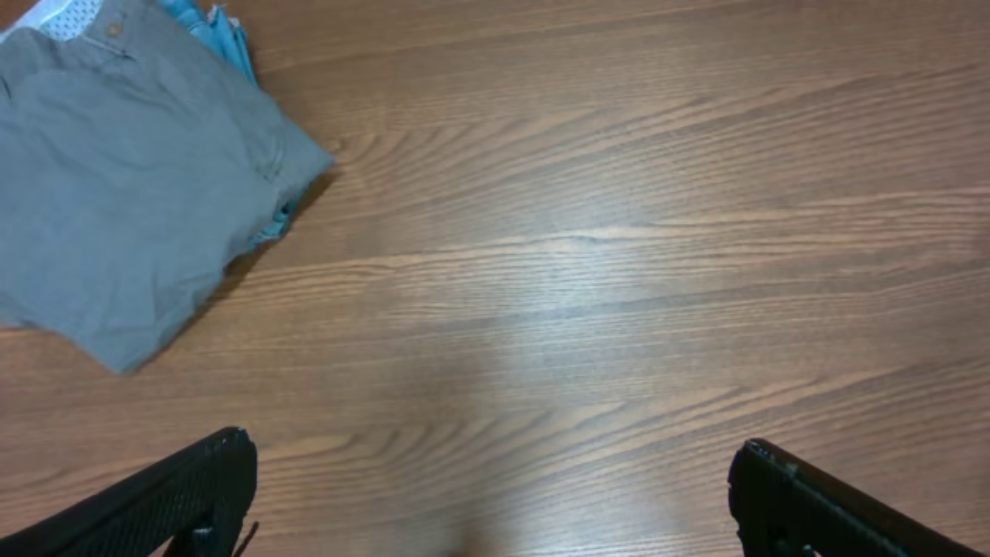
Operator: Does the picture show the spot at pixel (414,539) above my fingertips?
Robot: no
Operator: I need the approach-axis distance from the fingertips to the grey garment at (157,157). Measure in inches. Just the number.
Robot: 13
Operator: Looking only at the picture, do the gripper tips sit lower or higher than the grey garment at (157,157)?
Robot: lower
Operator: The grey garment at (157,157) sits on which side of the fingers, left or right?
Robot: left
